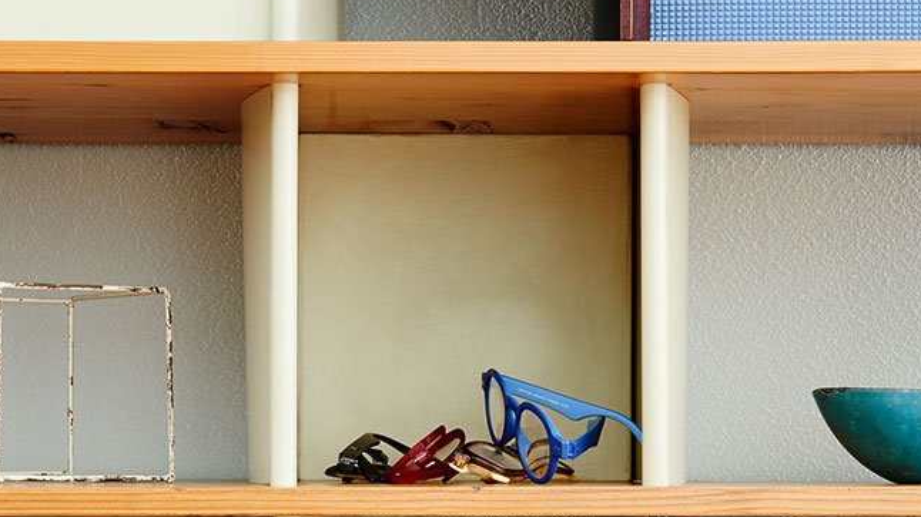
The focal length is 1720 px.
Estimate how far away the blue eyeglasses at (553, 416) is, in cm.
139.0
